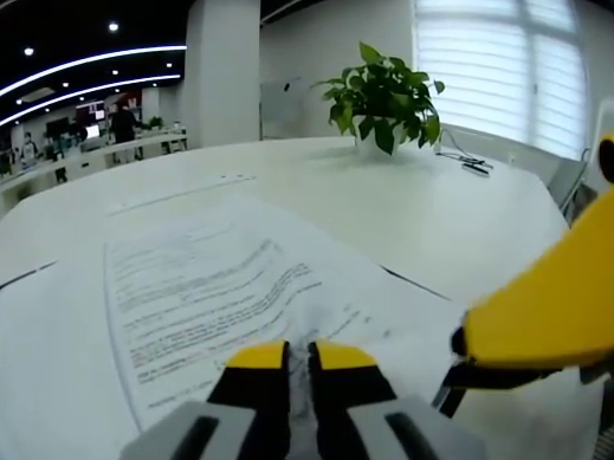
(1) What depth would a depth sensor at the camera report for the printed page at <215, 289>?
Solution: ~6.2 inches
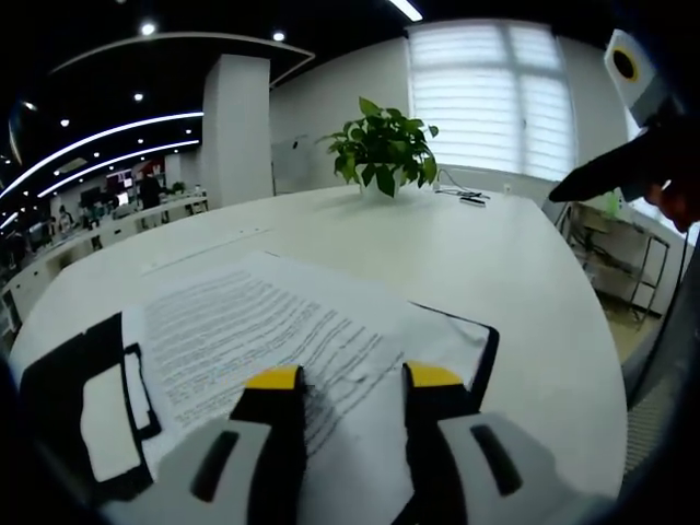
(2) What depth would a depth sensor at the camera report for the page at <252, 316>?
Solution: ~6.5 inches
